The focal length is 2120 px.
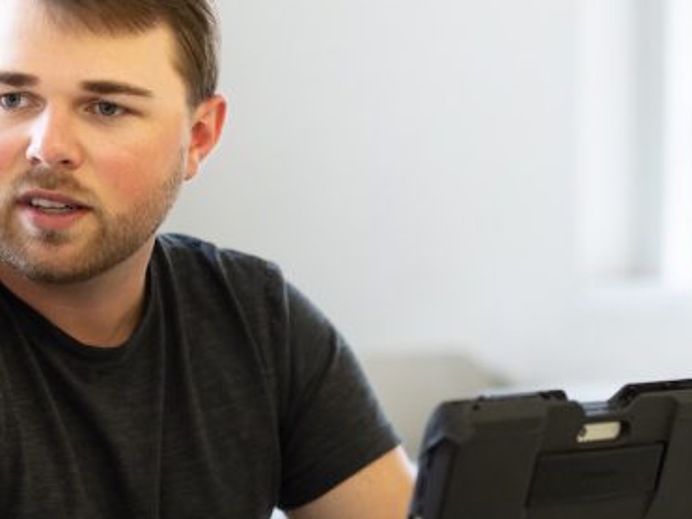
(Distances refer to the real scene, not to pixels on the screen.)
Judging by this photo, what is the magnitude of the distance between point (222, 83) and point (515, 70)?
894mm

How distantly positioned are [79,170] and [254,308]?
10.3 inches

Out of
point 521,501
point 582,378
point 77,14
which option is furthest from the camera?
point 582,378

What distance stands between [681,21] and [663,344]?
2.61 ft

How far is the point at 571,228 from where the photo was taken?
16.2 ft

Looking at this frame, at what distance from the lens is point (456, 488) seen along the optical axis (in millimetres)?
1204

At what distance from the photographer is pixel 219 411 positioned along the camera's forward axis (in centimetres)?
171

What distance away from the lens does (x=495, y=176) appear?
5.08m

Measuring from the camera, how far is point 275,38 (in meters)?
5.48

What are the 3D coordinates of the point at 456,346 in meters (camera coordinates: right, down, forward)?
(0.27, 0.21, 5.12)

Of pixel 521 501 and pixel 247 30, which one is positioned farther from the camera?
pixel 247 30

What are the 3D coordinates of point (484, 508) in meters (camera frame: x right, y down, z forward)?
(0.08, 0.15, 1.23)

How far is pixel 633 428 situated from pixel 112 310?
50cm

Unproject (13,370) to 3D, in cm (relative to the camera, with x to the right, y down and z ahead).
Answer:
(-25, 8, 158)

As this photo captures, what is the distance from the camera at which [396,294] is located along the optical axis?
525 cm

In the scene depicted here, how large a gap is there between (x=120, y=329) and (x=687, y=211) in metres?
3.51

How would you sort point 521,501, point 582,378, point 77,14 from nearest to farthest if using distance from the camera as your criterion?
point 521,501
point 77,14
point 582,378

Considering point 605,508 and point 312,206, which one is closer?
point 605,508

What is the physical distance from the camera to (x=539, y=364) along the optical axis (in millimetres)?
4993

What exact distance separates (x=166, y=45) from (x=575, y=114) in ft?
11.0

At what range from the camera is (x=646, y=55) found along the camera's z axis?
5060 millimetres

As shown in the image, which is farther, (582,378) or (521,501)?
(582,378)

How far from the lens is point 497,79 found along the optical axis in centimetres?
507
